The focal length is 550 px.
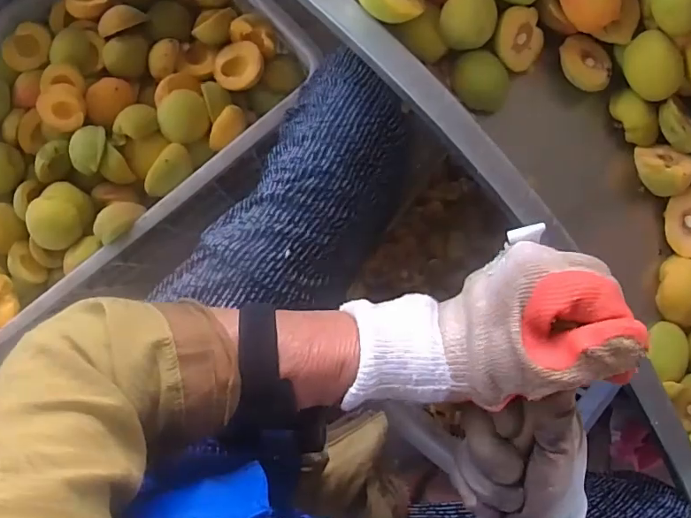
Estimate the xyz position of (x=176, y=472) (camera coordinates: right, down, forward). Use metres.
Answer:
(-0.092, 0.129, 0.296)

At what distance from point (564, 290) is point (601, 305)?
2.4cm

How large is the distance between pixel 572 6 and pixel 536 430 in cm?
31.6

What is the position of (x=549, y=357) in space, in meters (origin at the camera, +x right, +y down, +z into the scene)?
(0.109, 0.050, 0.267)

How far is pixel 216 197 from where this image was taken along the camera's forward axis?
2.199ft

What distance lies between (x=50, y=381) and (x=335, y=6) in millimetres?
324

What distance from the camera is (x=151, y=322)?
0.915 ft

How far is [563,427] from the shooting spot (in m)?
0.290

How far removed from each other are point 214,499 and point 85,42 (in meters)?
0.547

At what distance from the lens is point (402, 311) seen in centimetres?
31.7

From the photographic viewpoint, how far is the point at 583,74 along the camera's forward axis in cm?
42.7

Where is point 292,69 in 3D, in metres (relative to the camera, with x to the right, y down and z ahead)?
(-0.054, -0.215, 0.597)

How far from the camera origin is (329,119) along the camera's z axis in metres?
0.424

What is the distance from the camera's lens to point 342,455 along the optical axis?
437mm

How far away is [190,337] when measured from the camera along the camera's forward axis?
0.284 m

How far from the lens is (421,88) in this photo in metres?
0.382
